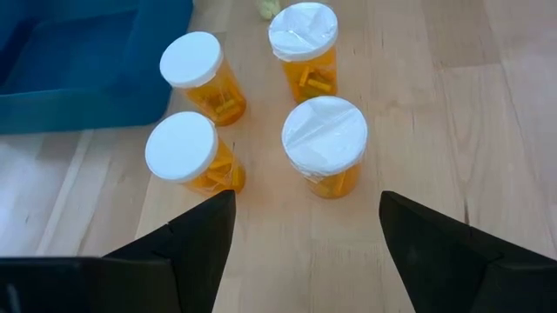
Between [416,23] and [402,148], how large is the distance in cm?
12.7

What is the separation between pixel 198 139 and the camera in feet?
0.55

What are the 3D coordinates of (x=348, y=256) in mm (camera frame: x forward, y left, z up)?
(185, -44, -64)

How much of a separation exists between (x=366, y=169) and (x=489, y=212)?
80 mm

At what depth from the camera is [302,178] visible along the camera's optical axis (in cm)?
21.4

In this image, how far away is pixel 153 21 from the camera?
24.5 cm

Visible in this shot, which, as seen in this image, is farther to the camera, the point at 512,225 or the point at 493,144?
the point at 493,144

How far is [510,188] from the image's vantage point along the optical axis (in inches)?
7.09

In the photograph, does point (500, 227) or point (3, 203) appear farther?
point (3, 203)

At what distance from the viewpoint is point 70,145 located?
28.1 cm

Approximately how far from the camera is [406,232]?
84 millimetres

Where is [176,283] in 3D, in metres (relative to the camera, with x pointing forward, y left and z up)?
(0.065, 0.024, -0.029)

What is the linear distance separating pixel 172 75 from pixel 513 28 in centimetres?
27.2

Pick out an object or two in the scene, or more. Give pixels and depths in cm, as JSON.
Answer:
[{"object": "amber bottles", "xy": [324, 143], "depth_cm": 14.6}]

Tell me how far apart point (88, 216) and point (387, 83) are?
0.28 metres

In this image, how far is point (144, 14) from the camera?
0.23 meters

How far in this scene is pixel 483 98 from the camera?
209mm
